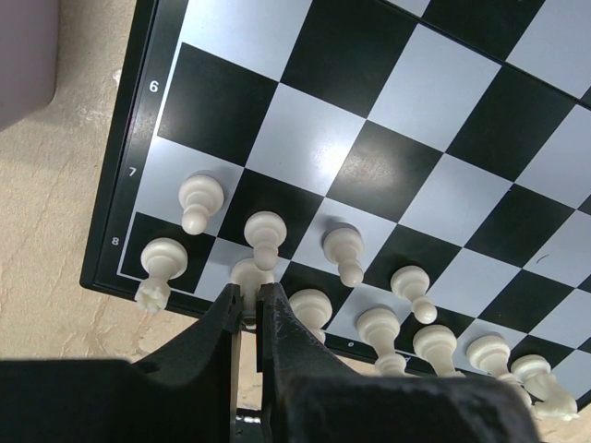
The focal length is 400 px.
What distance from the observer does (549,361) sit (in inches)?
8.19

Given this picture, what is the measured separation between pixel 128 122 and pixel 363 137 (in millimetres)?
78

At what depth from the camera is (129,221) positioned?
0.147m

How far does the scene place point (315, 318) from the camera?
16.7 cm

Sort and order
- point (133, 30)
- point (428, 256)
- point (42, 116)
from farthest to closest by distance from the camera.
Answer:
point (428, 256)
point (42, 116)
point (133, 30)

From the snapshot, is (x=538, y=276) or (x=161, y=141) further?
(x=538, y=276)

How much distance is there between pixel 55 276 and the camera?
177 mm

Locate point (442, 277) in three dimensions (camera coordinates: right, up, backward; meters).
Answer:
(0.063, -0.024, -0.172)

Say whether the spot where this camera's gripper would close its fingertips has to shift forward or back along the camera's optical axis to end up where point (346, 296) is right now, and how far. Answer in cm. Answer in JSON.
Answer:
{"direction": "forward", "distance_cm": 2.6}

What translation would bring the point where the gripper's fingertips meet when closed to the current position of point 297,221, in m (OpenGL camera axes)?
(0.015, 0.026, -0.005)

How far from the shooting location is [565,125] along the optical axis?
0.140 meters

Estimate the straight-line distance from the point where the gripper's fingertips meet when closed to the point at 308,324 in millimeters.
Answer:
33

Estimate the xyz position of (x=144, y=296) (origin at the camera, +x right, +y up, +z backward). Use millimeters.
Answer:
(-51, -25, -131)

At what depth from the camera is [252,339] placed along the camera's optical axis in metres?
0.201

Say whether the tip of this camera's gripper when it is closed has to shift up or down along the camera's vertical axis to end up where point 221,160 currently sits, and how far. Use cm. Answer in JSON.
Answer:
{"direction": "up", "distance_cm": 4.8}

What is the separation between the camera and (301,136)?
0.442 ft

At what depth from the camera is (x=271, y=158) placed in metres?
0.138

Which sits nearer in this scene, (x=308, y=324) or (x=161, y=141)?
(x=161, y=141)

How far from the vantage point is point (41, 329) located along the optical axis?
0.194 meters

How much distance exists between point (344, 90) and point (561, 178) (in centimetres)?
9.0

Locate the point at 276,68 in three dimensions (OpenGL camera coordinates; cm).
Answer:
(-0.6, 4.7, -12.3)

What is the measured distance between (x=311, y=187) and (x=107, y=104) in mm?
79

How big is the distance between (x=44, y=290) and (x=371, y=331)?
0.153 m

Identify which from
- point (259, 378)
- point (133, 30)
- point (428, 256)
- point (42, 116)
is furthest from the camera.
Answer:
point (259, 378)

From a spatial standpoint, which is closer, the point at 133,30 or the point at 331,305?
the point at 133,30

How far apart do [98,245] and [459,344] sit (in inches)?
6.74

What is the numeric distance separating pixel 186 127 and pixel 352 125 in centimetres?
5.5
